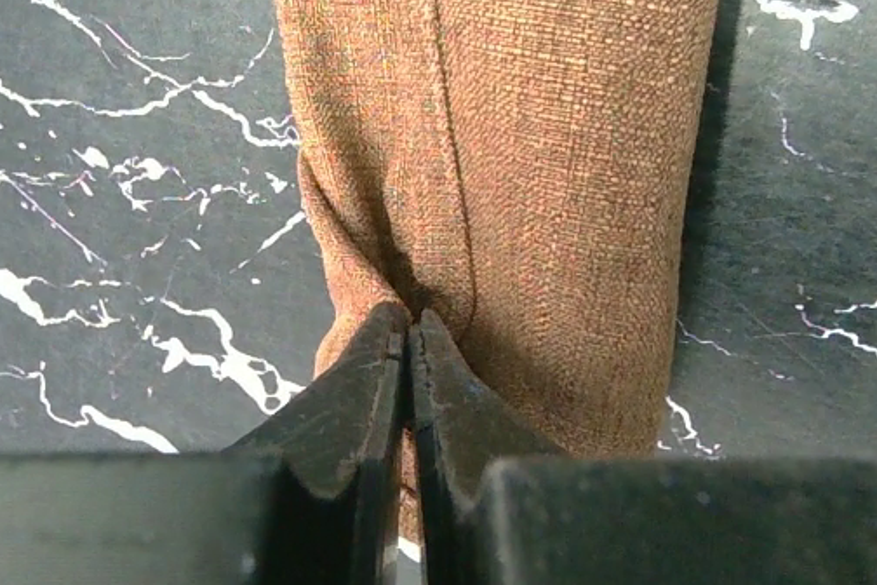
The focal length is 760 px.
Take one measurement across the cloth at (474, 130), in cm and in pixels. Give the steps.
True size: about 8.0 cm
Endpoints: (300, 130), (695, 130)
Apparent size = 695 - 300 = 395 px
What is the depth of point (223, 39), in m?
0.187
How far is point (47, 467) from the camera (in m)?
0.033
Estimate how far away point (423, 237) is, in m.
0.153
